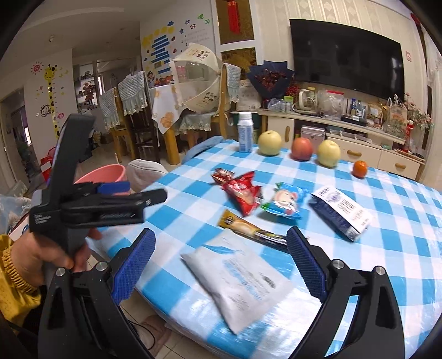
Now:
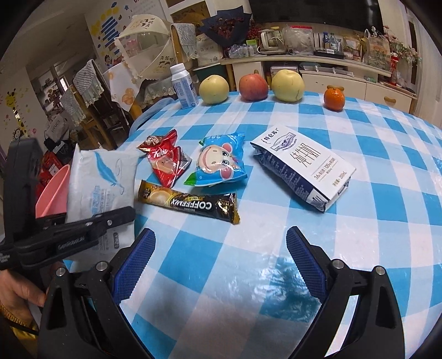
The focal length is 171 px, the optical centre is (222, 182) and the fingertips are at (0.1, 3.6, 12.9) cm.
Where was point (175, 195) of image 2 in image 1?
[258, 230]
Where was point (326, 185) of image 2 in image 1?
[358, 225]
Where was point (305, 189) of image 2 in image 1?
[346, 226]
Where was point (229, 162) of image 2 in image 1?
[293, 205]
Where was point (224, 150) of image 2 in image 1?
[292, 196]
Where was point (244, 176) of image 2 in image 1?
[298, 217]
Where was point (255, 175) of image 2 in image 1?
[312, 216]
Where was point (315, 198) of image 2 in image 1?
[351, 232]
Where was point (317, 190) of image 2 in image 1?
[353, 227]
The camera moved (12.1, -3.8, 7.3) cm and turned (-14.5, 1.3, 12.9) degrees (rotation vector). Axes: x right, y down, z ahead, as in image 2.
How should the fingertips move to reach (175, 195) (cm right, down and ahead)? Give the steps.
In image 1: (258, 230)
Lens distortion: small
Without the rotation = (258, 230) rotated by (14.5, -1.3, -12.9) degrees = (258, 177)
Parallax in x = 258 - 175 = 83 px
Pixels from centre = 258 - 222 = 36 px
Depth = (focal length × move right - pixels from centre × move ahead) / parallax = (171 × 12.1 - 36 × 7.3) / 83 = (2069.1 - 262.8) / 83 = 1806.3 / 83 = 21.8 cm
Right of the camera = (x - centre x) × depth / focal length = (175 - 222) × 21.8 / 171 = -6.0 cm
Down from the camera = (y - centre y) × depth / focal length = (195 - 182) × 21.8 / 171 = 1.7 cm
Offset = (right, down, depth) - fingertips = (-6.0, 1.7, 21.8) - (0.1, 3.6, 12.9) = (-6.1, -1.9, 8.9) cm
Would the fingertips close on that exact spot? no
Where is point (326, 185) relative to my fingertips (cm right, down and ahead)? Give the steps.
In image 1: (358, 225)
Lens distortion: too large to triangulate
Estimated depth ≈ 14.5 cm
Right of the camera ≈ 10.2 cm
Down from the camera ≈ 0.3 cm
Offset = (right, down, depth) - fingertips = (10.2, 0.3, 14.5) - (0.1, 3.6, 12.9) = (10.1, -3.3, 1.6) cm
Would the fingertips close on that exact spot? no
